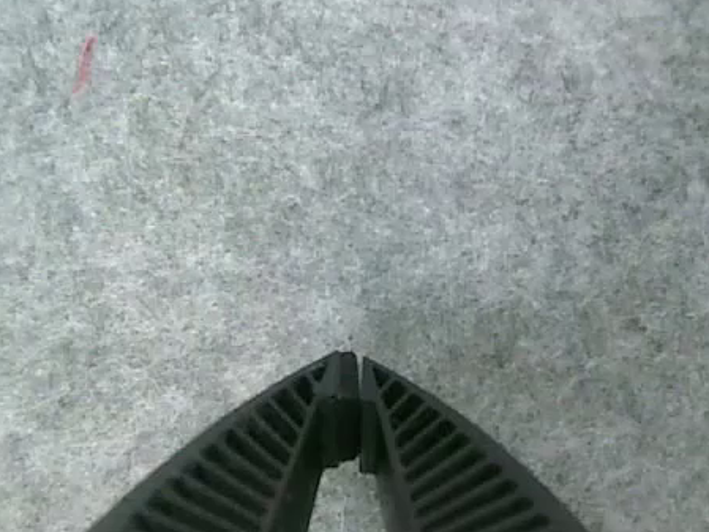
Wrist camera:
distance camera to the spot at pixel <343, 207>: 14.3cm
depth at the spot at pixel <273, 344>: 14.1cm
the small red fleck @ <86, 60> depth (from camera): 15.3cm
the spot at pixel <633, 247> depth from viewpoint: 13.5cm
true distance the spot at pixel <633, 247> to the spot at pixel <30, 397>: 12.3cm
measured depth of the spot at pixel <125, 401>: 14.5cm
